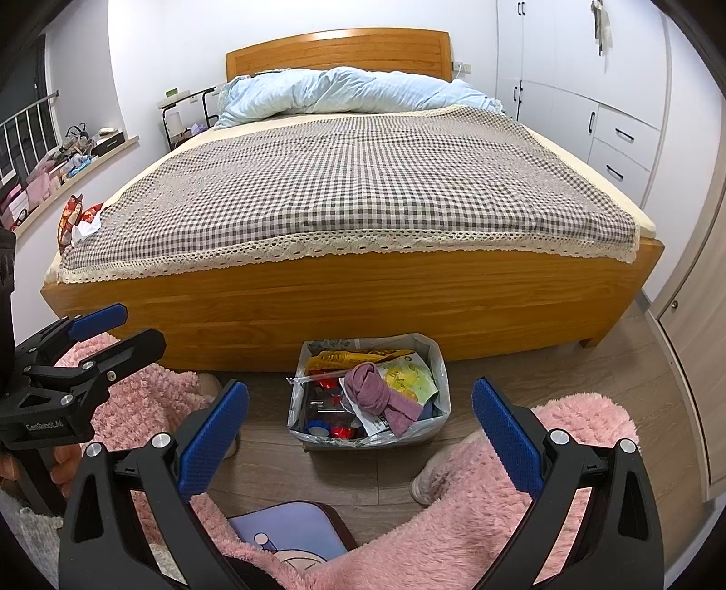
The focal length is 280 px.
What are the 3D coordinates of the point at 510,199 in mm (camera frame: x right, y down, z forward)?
(239, -161, 382)

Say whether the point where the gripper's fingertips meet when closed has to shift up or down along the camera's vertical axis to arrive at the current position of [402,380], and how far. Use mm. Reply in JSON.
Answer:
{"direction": "down", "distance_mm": 108}

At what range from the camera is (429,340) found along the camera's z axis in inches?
20.12

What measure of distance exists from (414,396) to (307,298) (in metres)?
0.254

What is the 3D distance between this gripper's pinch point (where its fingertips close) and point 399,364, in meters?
0.398

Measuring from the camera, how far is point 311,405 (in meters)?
0.489

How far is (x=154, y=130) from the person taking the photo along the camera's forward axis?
1371 mm

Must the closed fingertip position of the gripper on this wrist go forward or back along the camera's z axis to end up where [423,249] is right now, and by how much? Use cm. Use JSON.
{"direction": "forward", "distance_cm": 25.2}

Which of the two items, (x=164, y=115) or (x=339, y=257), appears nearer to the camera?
(x=339, y=257)

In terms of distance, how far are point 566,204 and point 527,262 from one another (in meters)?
0.142

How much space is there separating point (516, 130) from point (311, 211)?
2.787ft

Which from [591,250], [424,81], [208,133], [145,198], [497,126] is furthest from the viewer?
[208,133]

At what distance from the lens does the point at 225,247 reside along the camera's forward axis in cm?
37.1

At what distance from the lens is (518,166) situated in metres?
0.511

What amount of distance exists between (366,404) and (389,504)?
0.269 meters

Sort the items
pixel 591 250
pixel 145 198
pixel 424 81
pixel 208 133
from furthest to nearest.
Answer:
pixel 208 133 > pixel 424 81 > pixel 145 198 > pixel 591 250

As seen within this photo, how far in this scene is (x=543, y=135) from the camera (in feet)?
4.117

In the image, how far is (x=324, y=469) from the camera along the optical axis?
1.729ft

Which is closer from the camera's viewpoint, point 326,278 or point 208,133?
point 326,278

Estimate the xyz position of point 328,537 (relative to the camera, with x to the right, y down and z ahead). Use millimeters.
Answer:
(-45, 321, 276)

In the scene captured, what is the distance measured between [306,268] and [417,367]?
0.272 m

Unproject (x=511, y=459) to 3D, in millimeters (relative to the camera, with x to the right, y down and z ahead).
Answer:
(53, 56, 77)

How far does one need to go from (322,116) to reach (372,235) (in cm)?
97.2

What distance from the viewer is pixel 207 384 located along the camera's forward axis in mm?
618

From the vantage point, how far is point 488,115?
79.1 cm

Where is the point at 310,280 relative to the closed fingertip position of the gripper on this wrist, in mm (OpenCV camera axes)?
(-78, -67, 289)

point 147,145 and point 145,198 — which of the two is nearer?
point 145,198
